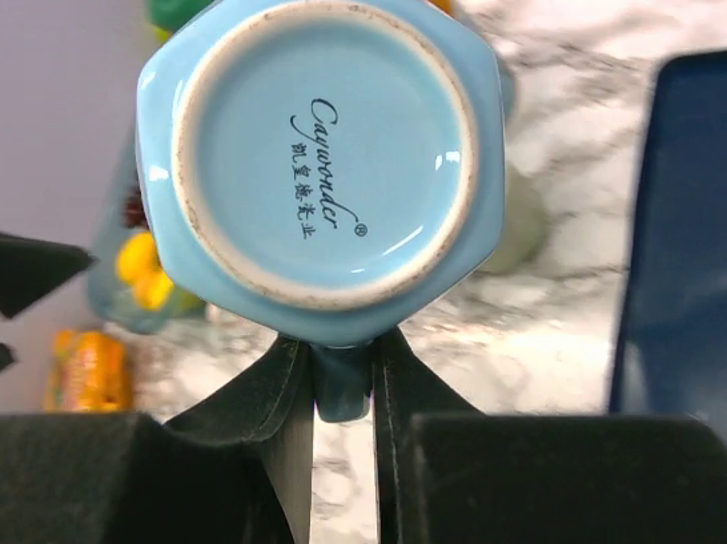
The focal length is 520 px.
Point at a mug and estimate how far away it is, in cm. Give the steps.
Location: (321, 164)
Opposite edges: (170, 41), (464, 276)
Span in the image = √((464 − 170)² + (276 − 41)²) = 376 px
Physical span ≈ 5.8 cm
Depth = focal length × physical span / span in the image = 520 × 5.8 / 376 = 8.0 cm
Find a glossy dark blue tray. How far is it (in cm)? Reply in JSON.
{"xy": [703, 346], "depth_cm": 32.3}
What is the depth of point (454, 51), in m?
0.081
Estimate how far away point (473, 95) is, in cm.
8.1
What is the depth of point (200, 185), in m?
0.077
